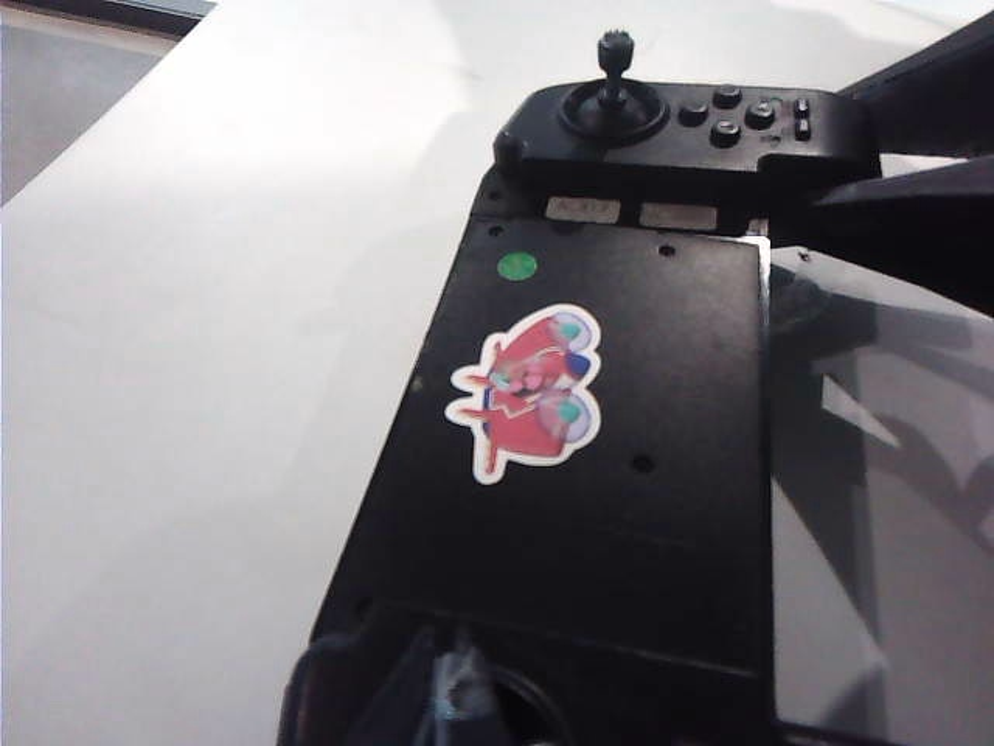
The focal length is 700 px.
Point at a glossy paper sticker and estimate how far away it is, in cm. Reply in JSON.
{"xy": [530, 411], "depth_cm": 15.4}
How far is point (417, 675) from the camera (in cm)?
8.6
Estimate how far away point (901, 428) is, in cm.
19.8
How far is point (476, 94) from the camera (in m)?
0.280
